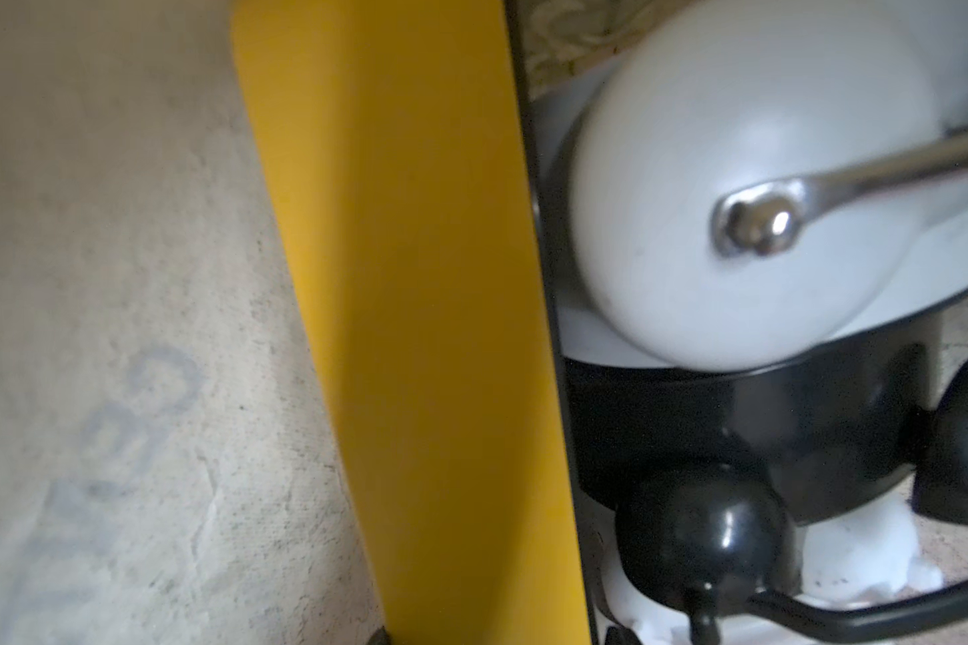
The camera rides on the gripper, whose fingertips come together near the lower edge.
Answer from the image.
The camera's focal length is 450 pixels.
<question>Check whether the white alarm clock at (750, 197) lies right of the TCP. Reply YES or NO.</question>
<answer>YES</answer>
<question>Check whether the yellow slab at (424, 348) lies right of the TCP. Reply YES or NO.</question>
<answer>NO</answer>
